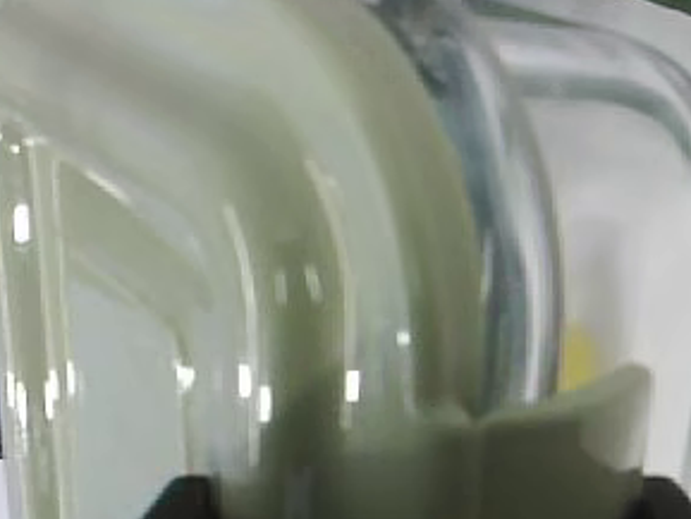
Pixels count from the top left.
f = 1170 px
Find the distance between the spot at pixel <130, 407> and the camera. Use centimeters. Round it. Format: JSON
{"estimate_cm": 12}

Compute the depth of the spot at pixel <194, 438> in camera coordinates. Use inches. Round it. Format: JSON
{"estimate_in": 4}

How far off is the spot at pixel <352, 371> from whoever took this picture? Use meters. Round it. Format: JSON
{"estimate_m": 0.09}

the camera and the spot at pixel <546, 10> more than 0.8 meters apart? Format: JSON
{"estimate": false}

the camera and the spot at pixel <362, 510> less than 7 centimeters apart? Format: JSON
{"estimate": false}

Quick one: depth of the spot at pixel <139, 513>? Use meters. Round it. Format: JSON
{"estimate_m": 0.13}

